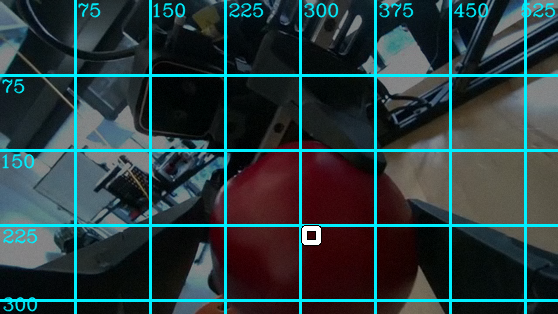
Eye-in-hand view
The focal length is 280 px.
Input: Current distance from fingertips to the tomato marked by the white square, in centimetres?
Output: 2.9
